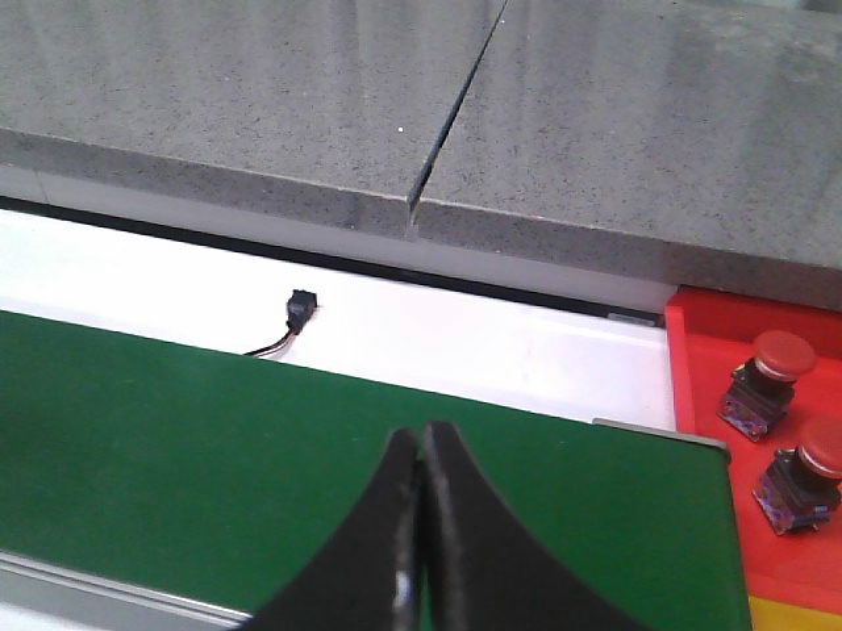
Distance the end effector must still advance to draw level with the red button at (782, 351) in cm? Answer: 28.8
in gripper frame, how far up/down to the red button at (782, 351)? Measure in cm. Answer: 10.8 down
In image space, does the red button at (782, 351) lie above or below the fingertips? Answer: above
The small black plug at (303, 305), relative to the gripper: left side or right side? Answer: left
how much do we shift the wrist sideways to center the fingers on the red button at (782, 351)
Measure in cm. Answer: 23.1 to the right
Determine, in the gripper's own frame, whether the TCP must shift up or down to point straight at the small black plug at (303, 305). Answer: down
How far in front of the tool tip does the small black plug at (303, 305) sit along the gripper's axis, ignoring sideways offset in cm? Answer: 39.9
